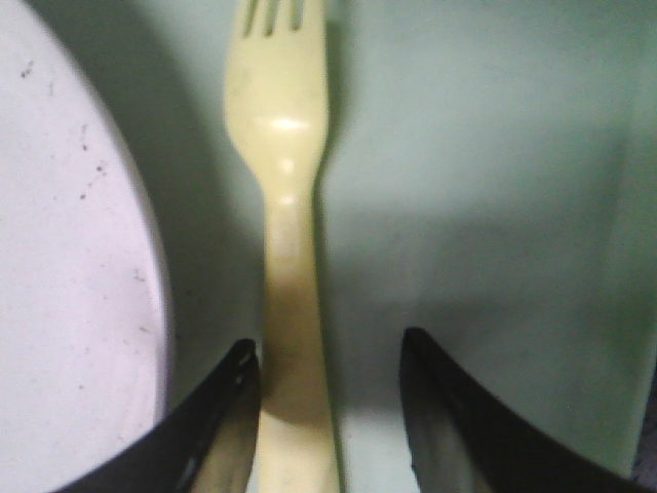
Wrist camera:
Check the distance from my fingertips to the plate @ [85, 318]. Answer in cm. Digits only.

6.8

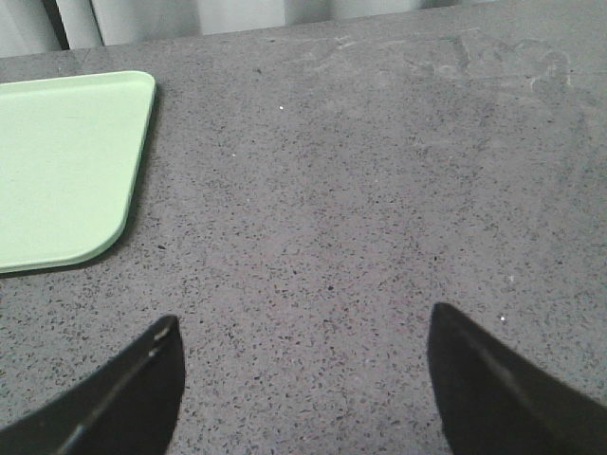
Check the distance from my fingertips to the light-green tray @ [72, 132]. Answer in cm. Digits only.

40.5

